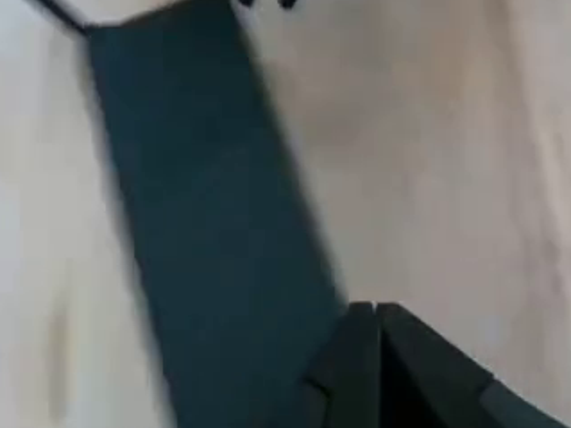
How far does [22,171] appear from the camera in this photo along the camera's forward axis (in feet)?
0.792

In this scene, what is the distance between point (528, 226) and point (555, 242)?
10 millimetres

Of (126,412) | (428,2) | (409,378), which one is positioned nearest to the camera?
(409,378)

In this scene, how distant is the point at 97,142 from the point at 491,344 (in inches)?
6.57

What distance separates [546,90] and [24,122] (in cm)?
20.7

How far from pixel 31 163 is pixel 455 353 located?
209mm

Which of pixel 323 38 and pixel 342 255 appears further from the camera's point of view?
pixel 323 38

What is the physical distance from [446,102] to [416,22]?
0.038 meters

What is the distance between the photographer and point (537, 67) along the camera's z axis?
209mm

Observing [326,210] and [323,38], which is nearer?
[326,210]

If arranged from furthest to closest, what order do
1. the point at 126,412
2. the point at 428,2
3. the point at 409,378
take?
the point at 428,2
the point at 126,412
the point at 409,378

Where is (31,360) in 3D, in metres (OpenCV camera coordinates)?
(-0.089, 0.052, 0.211)

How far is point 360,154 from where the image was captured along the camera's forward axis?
0.212 metres

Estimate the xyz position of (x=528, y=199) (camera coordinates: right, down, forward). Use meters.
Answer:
(0.083, -0.005, 0.193)

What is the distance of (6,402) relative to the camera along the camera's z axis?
0.680ft

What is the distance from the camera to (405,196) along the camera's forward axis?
7.98 inches

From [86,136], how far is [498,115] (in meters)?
0.160

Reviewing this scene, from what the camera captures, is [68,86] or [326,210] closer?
[326,210]

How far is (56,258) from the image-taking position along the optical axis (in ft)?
0.733

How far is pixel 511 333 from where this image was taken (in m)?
0.179

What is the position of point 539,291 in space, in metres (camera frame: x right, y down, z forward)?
(0.082, 0.025, 0.180)

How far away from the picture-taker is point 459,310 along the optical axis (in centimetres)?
18.5

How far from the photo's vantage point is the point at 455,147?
0.205m
